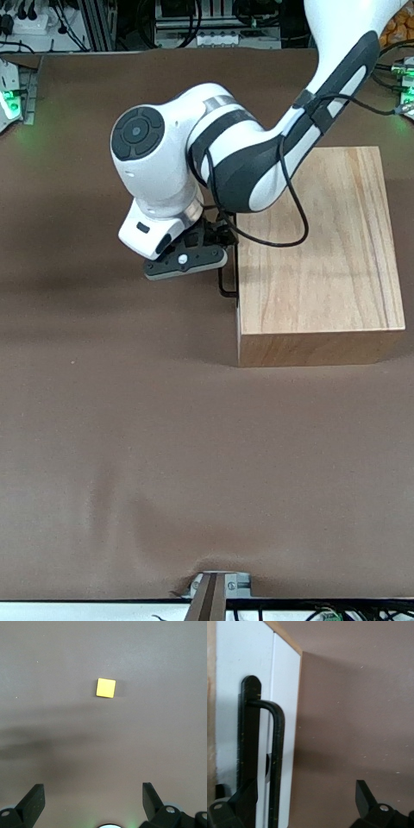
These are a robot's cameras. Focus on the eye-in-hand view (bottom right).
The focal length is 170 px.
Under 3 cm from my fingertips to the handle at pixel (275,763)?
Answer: no
